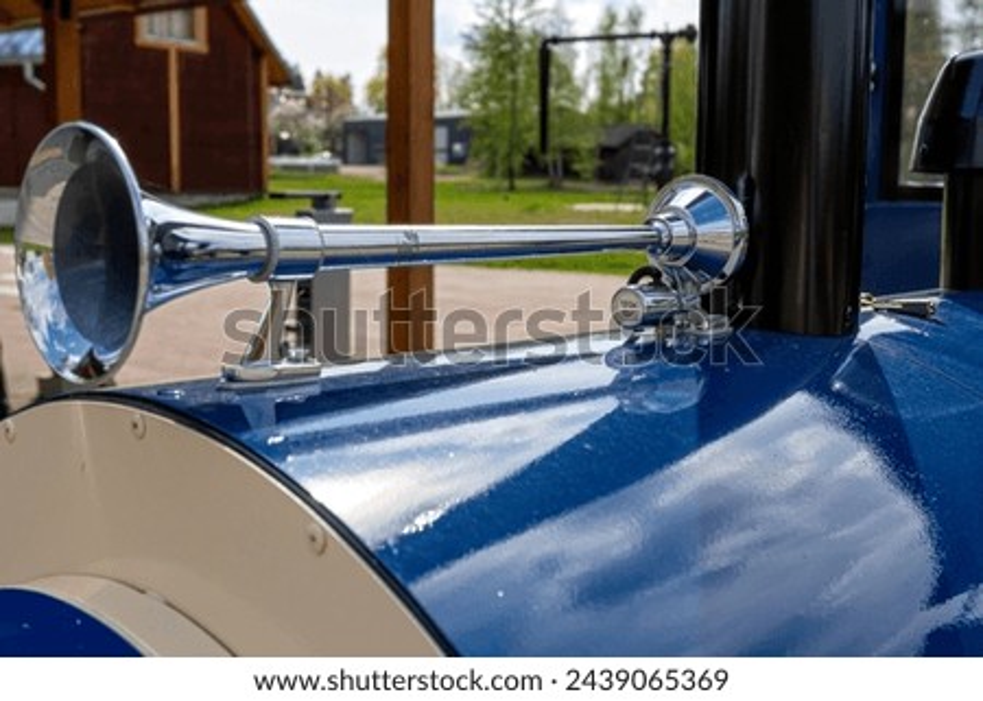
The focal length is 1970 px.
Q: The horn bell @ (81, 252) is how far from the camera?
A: 100.4 centimeters.
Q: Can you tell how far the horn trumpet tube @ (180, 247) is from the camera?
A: 94.7 centimeters.
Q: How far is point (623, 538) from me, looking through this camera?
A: 91.5 centimeters.
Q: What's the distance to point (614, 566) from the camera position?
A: 89.9 centimeters.
